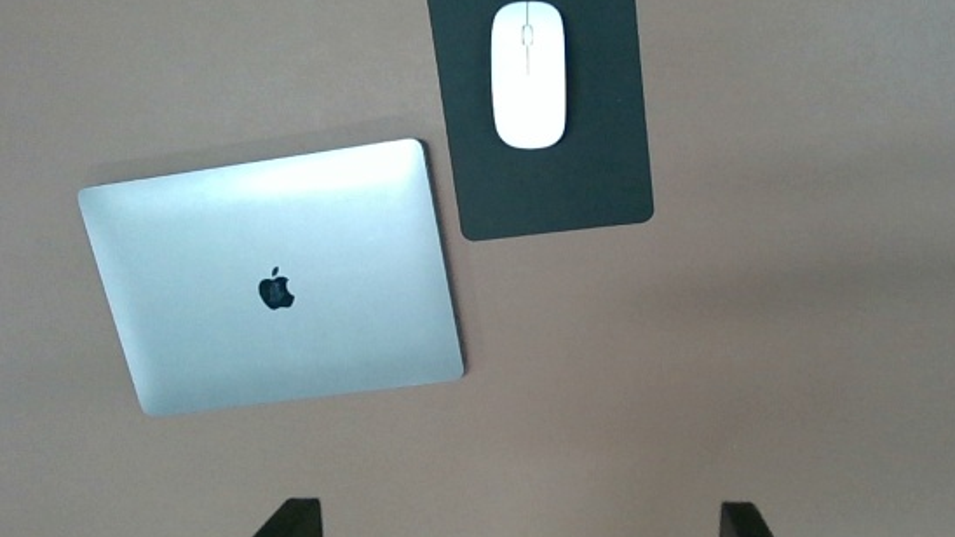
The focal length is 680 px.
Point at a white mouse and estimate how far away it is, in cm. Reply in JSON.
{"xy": [528, 33], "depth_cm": 52.2}
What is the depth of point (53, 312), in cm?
60.8
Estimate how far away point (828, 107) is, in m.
0.548
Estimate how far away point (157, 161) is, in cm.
57.4
